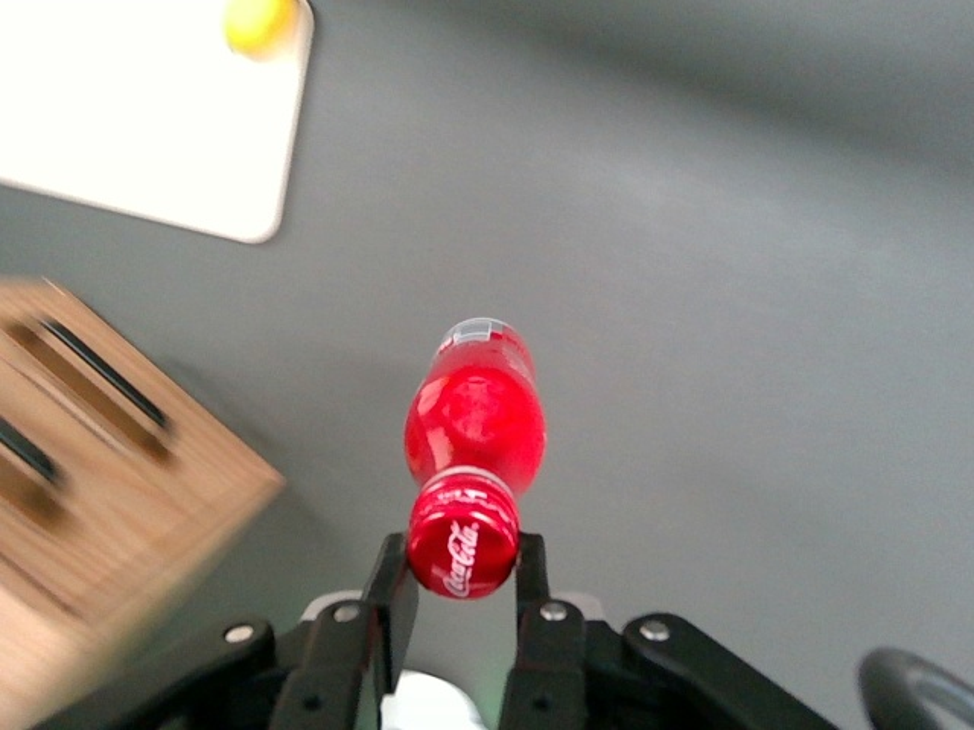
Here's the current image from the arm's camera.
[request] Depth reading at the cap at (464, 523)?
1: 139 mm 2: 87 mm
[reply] 1
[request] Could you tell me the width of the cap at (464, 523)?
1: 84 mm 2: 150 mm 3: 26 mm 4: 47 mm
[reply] 3
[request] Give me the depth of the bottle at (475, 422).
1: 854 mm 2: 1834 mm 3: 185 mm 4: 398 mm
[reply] 3
